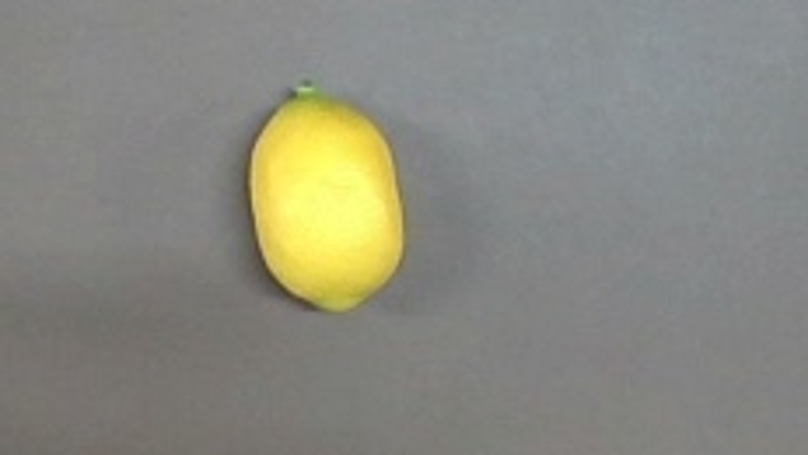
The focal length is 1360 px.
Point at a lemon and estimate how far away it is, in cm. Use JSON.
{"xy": [327, 187], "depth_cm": 53.4}
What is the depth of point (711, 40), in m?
0.577
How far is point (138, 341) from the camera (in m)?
0.596
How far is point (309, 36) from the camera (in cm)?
57.9
